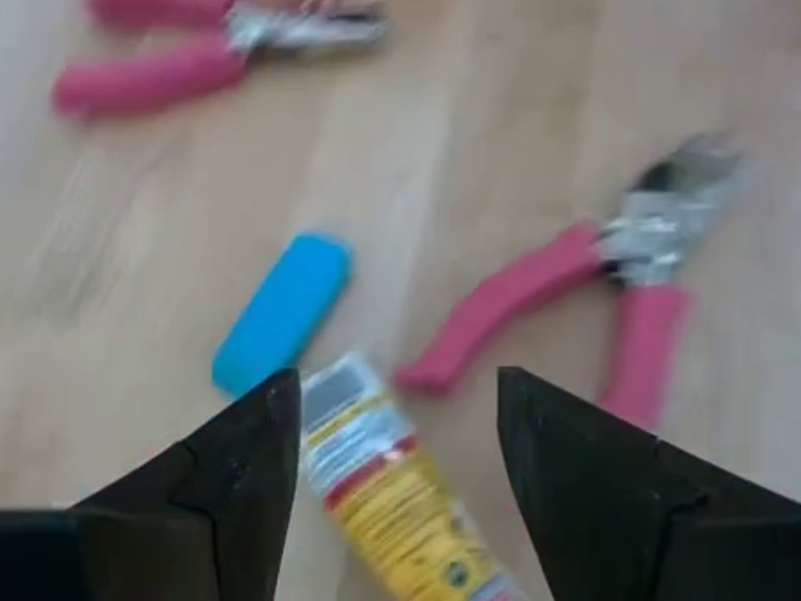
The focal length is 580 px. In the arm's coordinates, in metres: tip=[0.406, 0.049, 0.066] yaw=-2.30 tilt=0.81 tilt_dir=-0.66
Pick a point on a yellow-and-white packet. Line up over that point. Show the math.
Yellow-and-white packet: pixel (394, 493)
Spot straight below the gripper: (394, 436)
Offset right in the picture ≈ -0.001 m
Offset up in the picture ≈ -0.014 m
Picture right, in the arm's axes = (cos(yaw), sin(yaw)) = (cos(-2.30), sin(-2.30)) = (-0.666, -0.746)
Picture up, in the arm's axes = (-sin(yaw), cos(yaw)) = (0.746, -0.666)
Move = offset right * picture right + offset up * picture up = -0.001 * (-0.666, -0.746) + (-0.014) * (0.746, -0.666) = (-0.010, 0.010) m
New position = tip + move = (0.406, 0.049) + (-0.010, 0.010) = (0.396, 0.059) m
Distance to move = sqrt((-0.010)^2 + 0.010^2) = 0.014 m
Lined up already (within 0.02 m)? 0.014 < 0.02, so yes
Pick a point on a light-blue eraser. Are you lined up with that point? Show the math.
Light-blue eraser: pixel (283, 308)
Spot straight below the gripper: (394, 436)
Offset right in the picture ≈ -0.032 m
Offset up in the picture ≈ 0.040 m
Picture right, in the arm's axes = (cos(yaw), sin(yaw)) = (cos(-2.30), sin(-2.30)) = (-0.666, -0.746)
Picture up, in the arm's axes = (-sin(yaw), cos(yaw)) = (0.746, -0.666)
Move = offset right * picture right + offset up * picture up = -0.032 * (-0.666, -0.746) + 0.040 * (0.746, -0.666) = (0.051, -0.003) m
New position = tip + move = (0.406, 0.049) + (0.051, -0.003) = (0.457, 0.046) m
Distance to move = sqrt(0.051^2 + (-0.003)^2) = 0.051 m
Lined up (within 0.02 m)? 0.051 >= 0.02, so no
